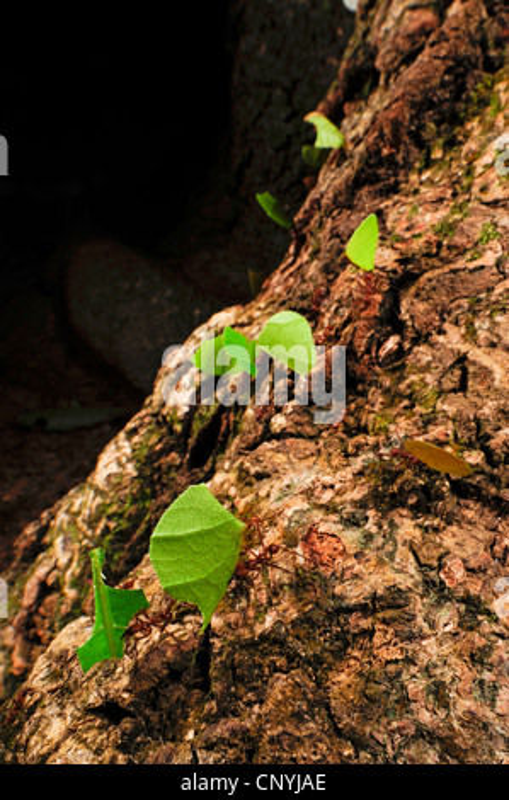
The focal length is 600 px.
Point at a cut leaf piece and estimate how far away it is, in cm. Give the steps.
Pixel: (196, 548)
Edges: (196, 485), (203, 628)
Size in pixels = √((203 − 196)² + (628 − 485)²) = 143 px
Actual size ≈ 1.8 cm
Depth = focal length × actual size ÷ size in pixels = 600 × 1.8 ÷ 143 = 7.6 cm
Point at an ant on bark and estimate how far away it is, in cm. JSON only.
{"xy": [257, 557], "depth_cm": 8.3}
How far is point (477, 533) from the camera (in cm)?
7.3
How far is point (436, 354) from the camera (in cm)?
8.9
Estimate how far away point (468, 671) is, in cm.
6.7
